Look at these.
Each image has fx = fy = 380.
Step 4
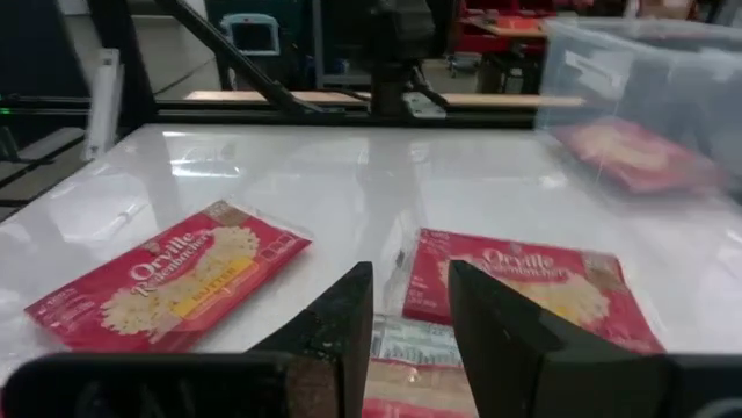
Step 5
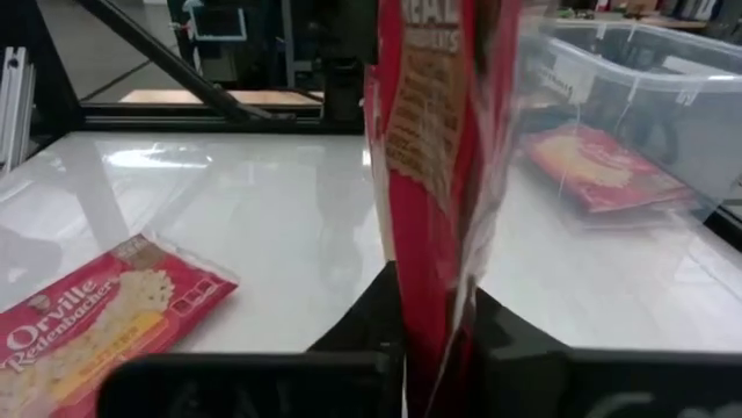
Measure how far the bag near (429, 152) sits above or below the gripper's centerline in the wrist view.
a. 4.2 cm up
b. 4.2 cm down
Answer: a
